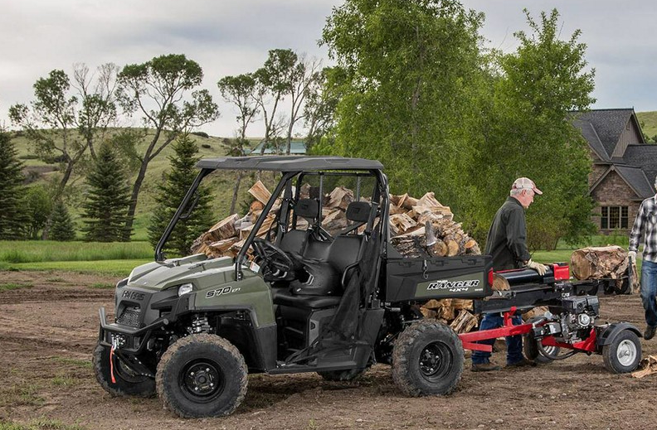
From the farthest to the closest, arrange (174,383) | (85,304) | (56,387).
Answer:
(85,304) → (56,387) → (174,383)

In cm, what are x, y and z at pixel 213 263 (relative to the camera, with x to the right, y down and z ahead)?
(-116, 49, 905)

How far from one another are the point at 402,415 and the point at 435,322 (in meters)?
1.35

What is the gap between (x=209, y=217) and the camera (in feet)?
146

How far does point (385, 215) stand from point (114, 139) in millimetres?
63494

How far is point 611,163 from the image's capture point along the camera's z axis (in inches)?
2248

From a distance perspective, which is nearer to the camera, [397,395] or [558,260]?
[397,395]

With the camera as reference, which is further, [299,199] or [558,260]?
[558,260]

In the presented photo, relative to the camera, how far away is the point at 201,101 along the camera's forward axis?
6817 cm

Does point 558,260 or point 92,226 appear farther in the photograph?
point 92,226

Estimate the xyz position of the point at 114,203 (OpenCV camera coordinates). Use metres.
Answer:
(-13.53, -0.73, 56.61)

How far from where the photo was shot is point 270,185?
2805 inches

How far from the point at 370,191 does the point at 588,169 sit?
28.7 m

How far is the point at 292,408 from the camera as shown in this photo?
8.70 metres

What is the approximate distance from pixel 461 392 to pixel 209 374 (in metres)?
2.79

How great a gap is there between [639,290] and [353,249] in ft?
17.6

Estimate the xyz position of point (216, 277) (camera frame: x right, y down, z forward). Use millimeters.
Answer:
(-1070, 600, 8519)

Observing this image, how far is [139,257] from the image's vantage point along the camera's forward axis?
3840cm

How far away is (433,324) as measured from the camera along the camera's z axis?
367 inches

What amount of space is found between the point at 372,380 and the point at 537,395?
1.92 metres

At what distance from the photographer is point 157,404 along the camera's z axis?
8.91 meters

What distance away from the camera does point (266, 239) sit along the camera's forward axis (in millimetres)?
9724

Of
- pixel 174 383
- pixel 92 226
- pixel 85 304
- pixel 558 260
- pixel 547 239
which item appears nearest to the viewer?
pixel 174 383
